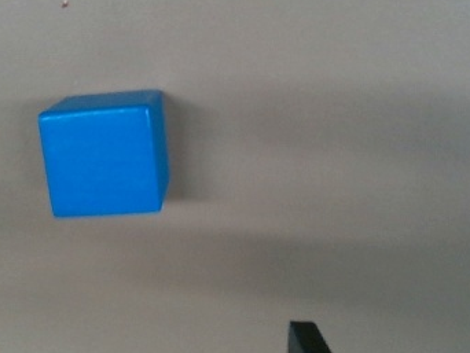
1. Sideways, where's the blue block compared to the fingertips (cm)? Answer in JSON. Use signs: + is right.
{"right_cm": -1.8}
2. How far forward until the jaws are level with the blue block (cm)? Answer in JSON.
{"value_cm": 7.2}
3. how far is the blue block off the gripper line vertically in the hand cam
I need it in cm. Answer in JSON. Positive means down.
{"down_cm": -5.1}
